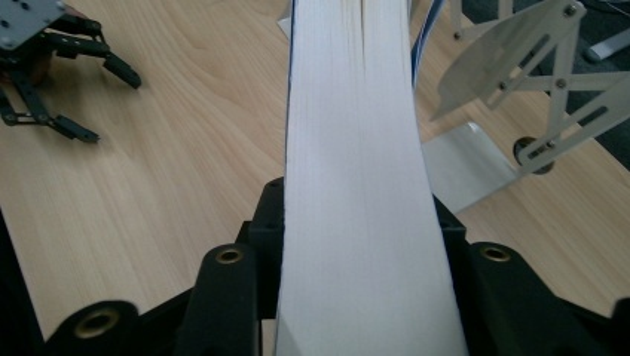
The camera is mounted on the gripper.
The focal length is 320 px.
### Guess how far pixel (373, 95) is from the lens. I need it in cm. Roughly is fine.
The camera is separated from pixel (373, 95) by 9 cm.

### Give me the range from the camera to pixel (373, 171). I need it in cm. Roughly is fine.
Pixel (373, 171) appears at a camera distance of 8 cm.

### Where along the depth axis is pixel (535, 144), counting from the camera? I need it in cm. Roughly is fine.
Pixel (535, 144) appears at a camera distance of 33 cm.

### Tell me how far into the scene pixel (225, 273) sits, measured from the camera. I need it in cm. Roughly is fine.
Measured from the camera, pixel (225, 273) is 6 cm away.

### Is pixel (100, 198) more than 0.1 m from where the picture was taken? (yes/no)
Yes

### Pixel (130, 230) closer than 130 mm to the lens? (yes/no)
No

